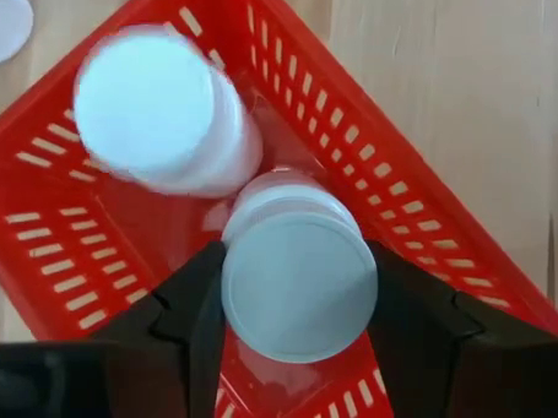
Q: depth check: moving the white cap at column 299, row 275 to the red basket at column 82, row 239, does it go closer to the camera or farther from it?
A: Farther.
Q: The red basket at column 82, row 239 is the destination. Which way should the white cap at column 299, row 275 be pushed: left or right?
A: Left.
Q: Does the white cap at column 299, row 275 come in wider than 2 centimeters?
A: Yes.
